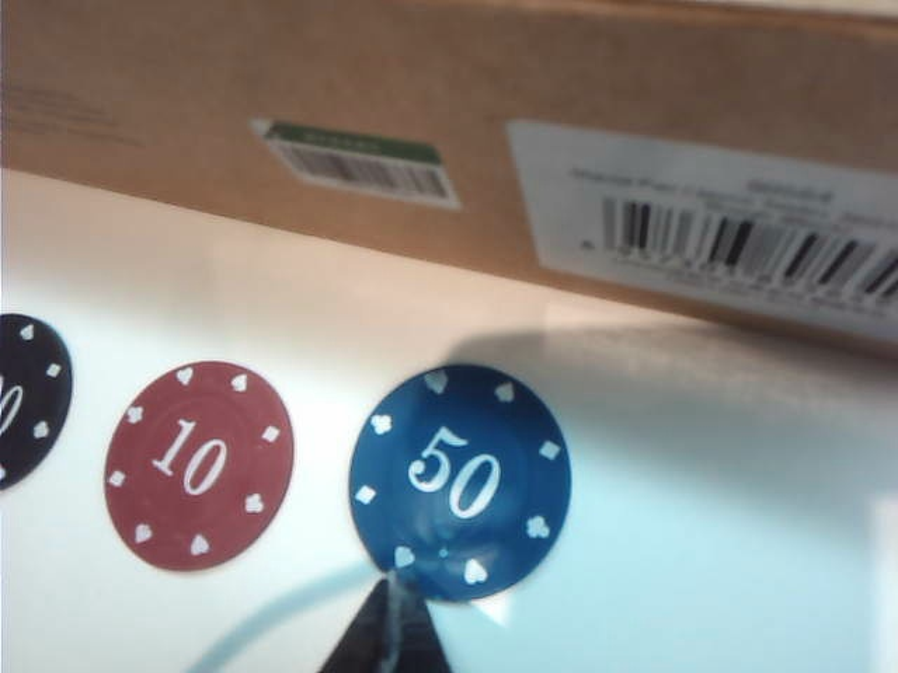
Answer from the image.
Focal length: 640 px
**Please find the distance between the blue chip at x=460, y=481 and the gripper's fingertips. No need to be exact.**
2 cm

